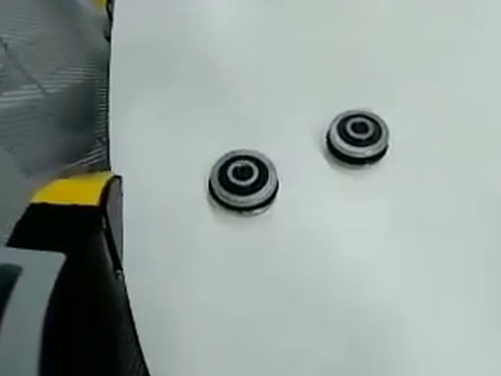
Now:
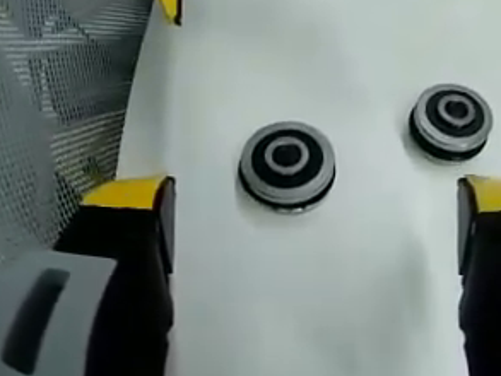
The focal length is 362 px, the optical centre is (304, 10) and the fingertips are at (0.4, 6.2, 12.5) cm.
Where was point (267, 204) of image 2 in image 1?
[232, 208]
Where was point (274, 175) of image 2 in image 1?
[235, 186]
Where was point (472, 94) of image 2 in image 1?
[372, 116]
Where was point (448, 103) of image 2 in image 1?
[354, 124]
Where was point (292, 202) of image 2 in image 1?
[251, 205]
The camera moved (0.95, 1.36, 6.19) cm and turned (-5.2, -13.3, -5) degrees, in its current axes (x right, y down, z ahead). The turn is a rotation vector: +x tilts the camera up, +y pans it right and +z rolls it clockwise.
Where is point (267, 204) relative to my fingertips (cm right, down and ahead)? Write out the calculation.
Match in image 1: (232, 208)
Lens distortion: too large to triangulate
Depth ≈ 14.0 cm
Right of the camera ≈ -1.6 cm
Down from the camera ≈ 8.4 cm
From the fingertips = (right, down, depth) - fingertips = (-1.6, 8.4, 14.0) - (0.4, 6.2, 12.5) = (-2.0, 2.2, 1.5) cm
If I closed now, would that point be between the fingertips? no
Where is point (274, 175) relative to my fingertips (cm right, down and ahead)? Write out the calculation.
Match in image 1: (235, 186)
Lens distortion: too large to triangulate
Depth ≈ 14.2 cm
Right of the camera ≈ -1.3 cm
Down from the camera ≈ 7.0 cm
From the fingertips = (right, down, depth) - fingertips = (-1.3, 7.0, 14.2) - (0.4, 6.2, 12.5) = (-1.7, 0.8, 1.7) cm
If I closed now, would that point be between the fingertips? no
